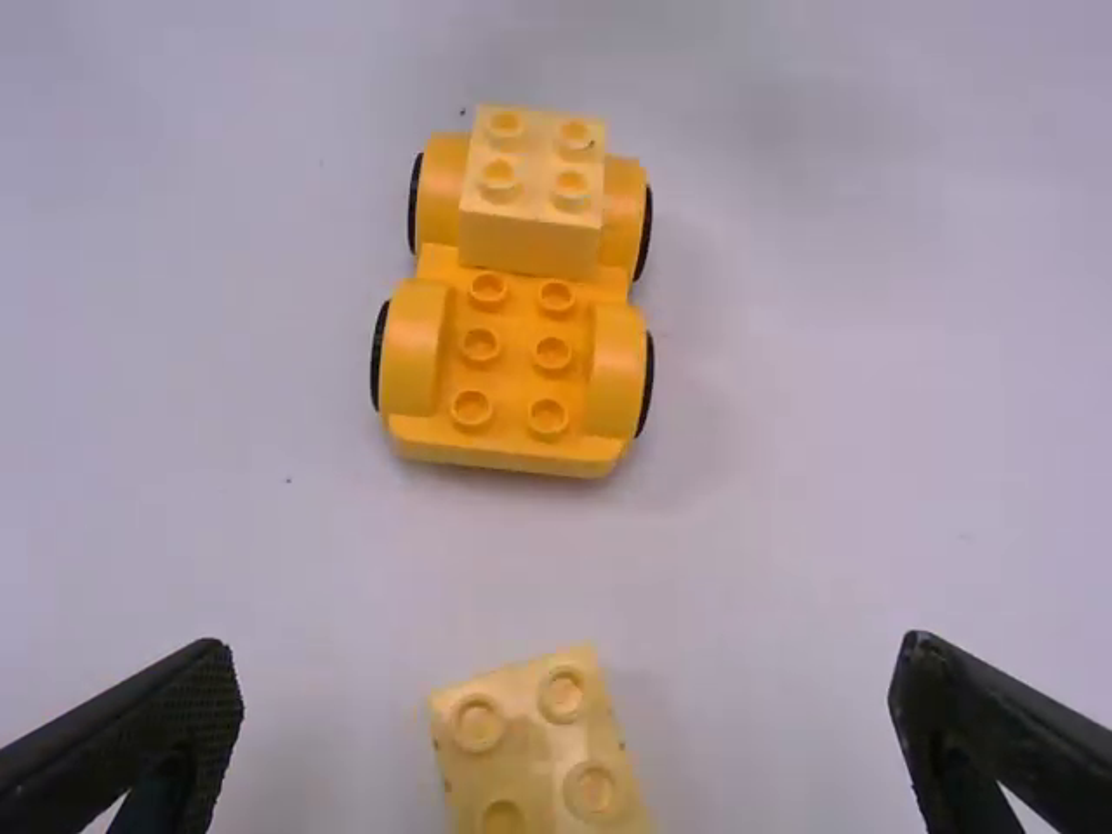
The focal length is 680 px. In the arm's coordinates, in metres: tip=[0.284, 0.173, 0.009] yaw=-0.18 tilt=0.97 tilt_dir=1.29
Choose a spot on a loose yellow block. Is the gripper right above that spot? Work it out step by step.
Loose yellow block: at (536, 749)
Where the gripper would land: (541, 702)
Offset right in the picture ≈ -0.001 m
Offset up in the picture ≈ -0.008 m
Picture right, in the arm's axes = (cos(yaw), sin(yaw)) = (cos(-0.18), sin(-0.18)) = (0.984, -0.179)
Picture up, in the arm's axes = (-sin(yaw), cos(yaw)) = (0.179, 0.984)
Move = offset right · picture right + offset up · picture up = -0.001 · (0.984, -0.179) + (-0.008) · (0.179, 0.984) = (-0.002, -0.008) m
New position = tip + move = (0.284, 0.173) + (-0.002, -0.008) = (0.282, 0.165) m
Distance to move = √((-0.002)² + (-0.008)²) = 0.008 m
Lined up (within 0.02 m)? 0.008 < 0.02, so yes
